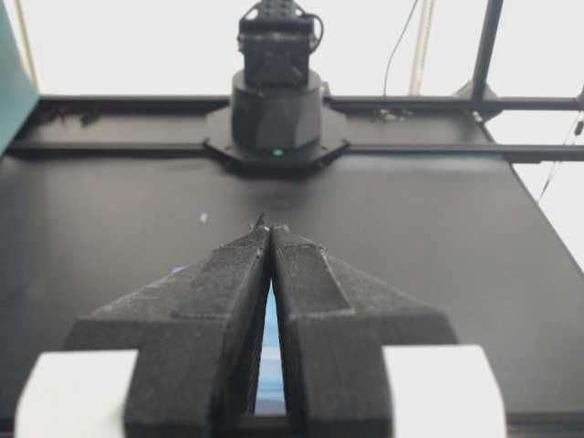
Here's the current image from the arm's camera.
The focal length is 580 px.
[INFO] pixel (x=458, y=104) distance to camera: 96 cm
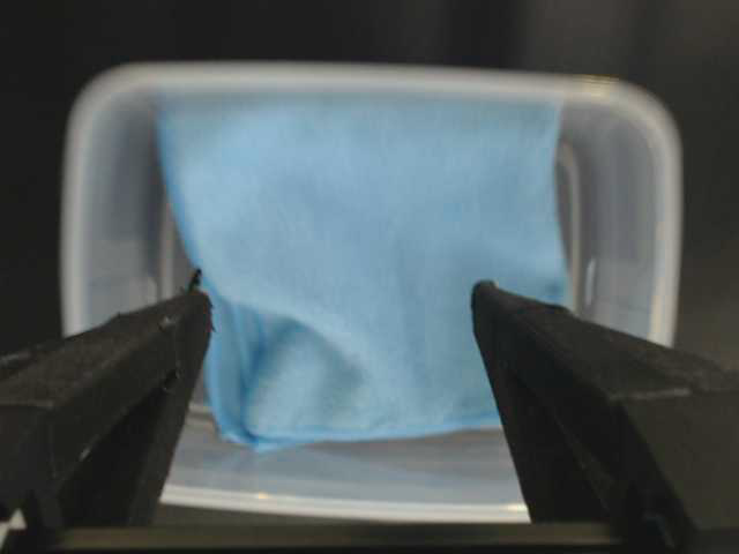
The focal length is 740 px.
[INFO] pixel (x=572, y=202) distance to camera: 32 cm
